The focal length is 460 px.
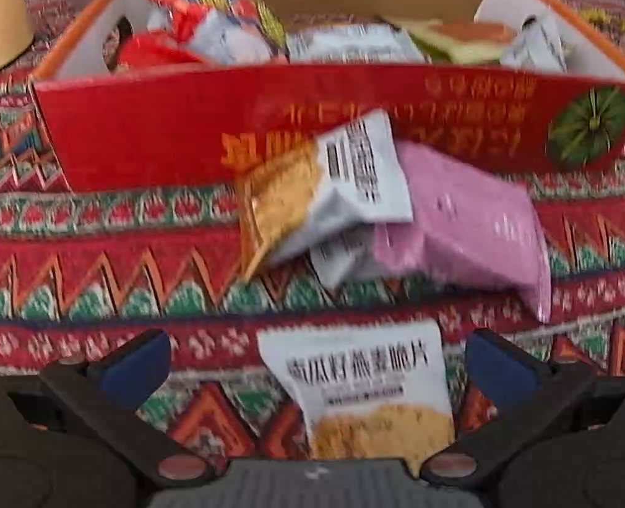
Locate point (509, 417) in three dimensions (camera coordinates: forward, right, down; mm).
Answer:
(73, 34, 29)

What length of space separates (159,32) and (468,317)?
0.620 ft

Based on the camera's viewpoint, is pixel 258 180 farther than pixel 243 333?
Yes

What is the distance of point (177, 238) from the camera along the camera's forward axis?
208 mm

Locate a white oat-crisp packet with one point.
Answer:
(365,395)

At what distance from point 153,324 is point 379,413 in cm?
9.5

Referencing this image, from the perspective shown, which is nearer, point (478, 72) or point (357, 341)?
point (357, 341)

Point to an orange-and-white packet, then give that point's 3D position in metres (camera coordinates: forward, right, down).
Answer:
(318,190), at (0.171, 0.002, -0.024)

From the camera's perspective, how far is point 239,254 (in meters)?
0.20

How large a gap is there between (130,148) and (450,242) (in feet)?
0.49

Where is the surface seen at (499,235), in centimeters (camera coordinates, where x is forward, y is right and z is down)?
(17.6, 7.5, -0.7)

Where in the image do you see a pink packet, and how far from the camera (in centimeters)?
(466, 221), 17.6 centimeters

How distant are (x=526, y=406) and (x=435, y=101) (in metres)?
0.16

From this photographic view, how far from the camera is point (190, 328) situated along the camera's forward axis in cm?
17.7

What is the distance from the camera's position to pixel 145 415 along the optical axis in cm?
15.3

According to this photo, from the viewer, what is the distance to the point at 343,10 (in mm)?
371

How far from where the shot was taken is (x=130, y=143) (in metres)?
0.20

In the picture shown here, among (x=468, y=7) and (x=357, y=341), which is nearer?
(x=357, y=341)

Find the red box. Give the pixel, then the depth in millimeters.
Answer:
(304, 97), 191 millimeters

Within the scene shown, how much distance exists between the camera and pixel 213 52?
196mm

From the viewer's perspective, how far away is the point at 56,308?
179 millimetres
